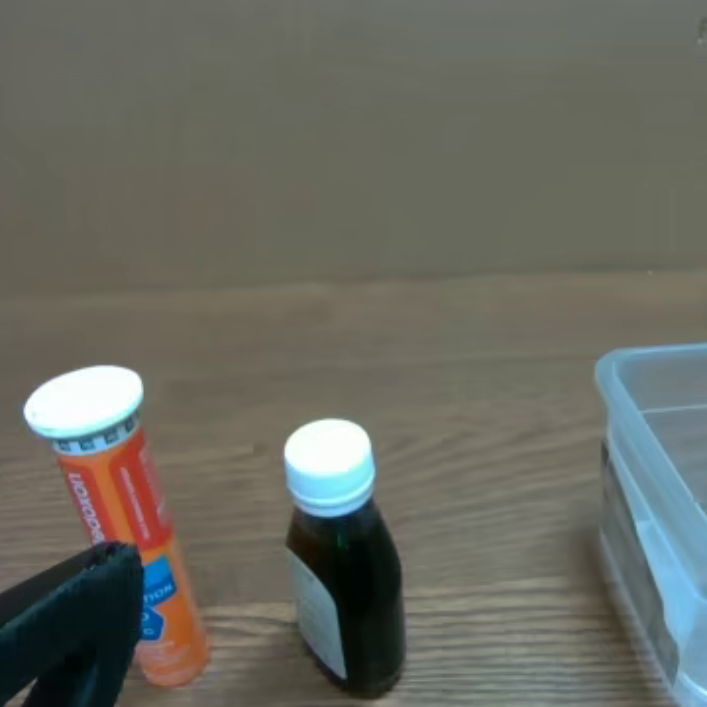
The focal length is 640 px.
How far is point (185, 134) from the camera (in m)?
0.54
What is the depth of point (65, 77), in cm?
50.8
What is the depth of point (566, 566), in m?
0.31
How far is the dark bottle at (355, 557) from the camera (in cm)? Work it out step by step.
Actual span: about 3.9 cm
Opposite edges: (291, 566), (397, 552)
Apparent span = sqrt((397 - 291)^2 + (566 - 552)^2) = 107 px
Distance = focal length * actual span / apparent span = 640 * 3.9 / 107 = 23.3 cm
